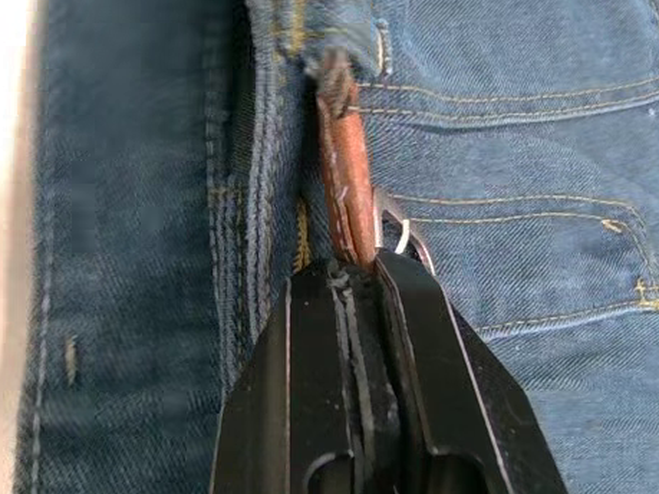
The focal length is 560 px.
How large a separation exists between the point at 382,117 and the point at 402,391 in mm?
83

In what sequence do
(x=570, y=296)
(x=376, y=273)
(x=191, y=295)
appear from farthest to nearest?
(x=570, y=296), (x=191, y=295), (x=376, y=273)

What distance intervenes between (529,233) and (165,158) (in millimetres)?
91

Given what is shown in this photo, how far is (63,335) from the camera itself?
0.345ft

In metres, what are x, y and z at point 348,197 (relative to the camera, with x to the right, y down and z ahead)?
(0.003, -0.008, 0.088)

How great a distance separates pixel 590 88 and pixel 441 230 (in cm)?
8.0

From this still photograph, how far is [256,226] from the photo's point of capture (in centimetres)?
10.3

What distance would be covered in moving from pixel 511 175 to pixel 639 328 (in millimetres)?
58

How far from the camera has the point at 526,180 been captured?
0.487ft

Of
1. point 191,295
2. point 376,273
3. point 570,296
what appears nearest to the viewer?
point 376,273

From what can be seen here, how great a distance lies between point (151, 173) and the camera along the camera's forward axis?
0.382 ft

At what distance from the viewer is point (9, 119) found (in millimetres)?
126

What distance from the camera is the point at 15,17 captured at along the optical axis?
0.433 feet

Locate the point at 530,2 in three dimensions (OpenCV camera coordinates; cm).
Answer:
(6.2, -7.5, 16.9)

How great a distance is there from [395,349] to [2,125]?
0.11m

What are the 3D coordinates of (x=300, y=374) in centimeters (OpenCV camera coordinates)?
(-0.3, 1.4, 6.4)

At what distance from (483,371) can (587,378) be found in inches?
3.80

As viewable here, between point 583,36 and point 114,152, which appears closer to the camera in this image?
point 114,152

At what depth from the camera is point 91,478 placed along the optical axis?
0.10 metres

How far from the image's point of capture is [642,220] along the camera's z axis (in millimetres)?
167

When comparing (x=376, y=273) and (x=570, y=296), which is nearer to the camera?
(x=376, y=273)

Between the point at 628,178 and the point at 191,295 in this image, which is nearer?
the point at 191,295

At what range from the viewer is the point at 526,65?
161mm
